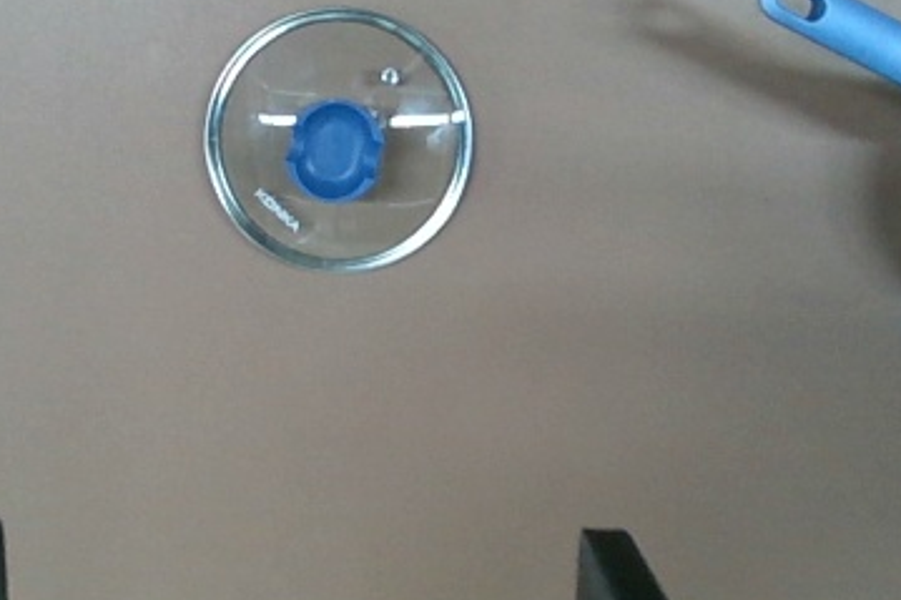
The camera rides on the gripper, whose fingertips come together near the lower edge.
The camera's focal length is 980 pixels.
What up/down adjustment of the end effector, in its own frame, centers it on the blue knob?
0.070 meters up

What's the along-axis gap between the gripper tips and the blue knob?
0.425 meters

